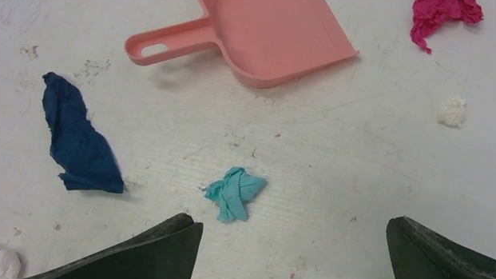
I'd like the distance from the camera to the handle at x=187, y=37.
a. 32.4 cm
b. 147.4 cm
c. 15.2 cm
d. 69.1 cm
a
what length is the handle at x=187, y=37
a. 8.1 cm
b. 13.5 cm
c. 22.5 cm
a
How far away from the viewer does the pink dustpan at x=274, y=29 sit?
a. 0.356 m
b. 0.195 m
a
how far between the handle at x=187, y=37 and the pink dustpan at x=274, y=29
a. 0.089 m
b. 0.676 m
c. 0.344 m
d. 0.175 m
a
